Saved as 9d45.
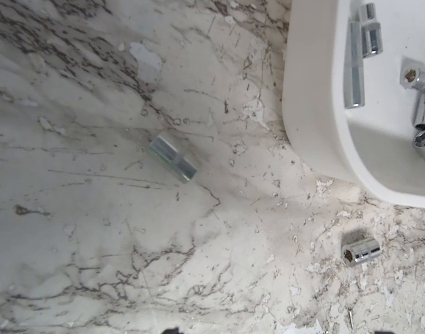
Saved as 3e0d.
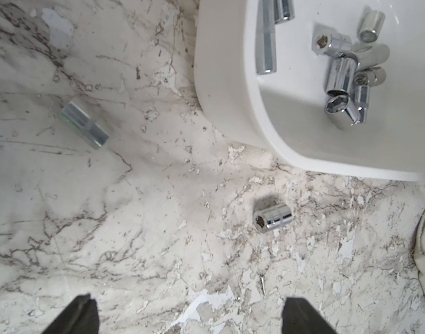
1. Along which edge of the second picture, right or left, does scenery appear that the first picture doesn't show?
Right
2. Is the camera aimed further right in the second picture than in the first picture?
Yes
